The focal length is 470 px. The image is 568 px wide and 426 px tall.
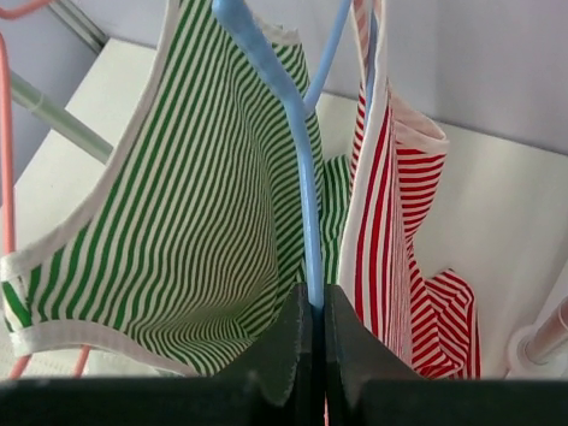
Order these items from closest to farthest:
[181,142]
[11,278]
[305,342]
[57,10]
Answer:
[305,342], [11,278], [181,142], [57,10]

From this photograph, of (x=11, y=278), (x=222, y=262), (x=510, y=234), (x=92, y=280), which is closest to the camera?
(x=11, y=278)

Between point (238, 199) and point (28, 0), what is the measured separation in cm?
62.3

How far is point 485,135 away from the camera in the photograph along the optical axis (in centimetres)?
56.2

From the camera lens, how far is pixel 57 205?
2.523 feet

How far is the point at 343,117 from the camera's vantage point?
25.31 inches

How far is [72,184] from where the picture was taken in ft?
2.540

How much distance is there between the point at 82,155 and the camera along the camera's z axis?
0.788m

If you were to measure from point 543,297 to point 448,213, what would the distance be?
0.139 m

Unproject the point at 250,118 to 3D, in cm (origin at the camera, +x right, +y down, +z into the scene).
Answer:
(-2.9, -8.5, 43.5)

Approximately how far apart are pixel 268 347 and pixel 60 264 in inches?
7.34

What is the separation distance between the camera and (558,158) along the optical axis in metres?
0.520

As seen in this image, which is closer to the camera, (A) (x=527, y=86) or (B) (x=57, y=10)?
(A) (x=527, y=86)

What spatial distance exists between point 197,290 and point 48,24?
2.241 ft

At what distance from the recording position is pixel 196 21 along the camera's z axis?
32.5cm

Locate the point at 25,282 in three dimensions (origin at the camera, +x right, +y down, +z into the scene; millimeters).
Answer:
(-120, 33, 228)

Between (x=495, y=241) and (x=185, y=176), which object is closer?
(x=185, y=176)

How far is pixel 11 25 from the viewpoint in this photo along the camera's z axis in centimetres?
78.3

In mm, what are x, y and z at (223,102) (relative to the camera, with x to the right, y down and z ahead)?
(-46, -84, 369)

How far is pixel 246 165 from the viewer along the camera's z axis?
1.375 feet

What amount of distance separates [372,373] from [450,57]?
462 mm

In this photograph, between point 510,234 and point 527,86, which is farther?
point 510,234

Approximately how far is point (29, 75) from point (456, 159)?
708mm
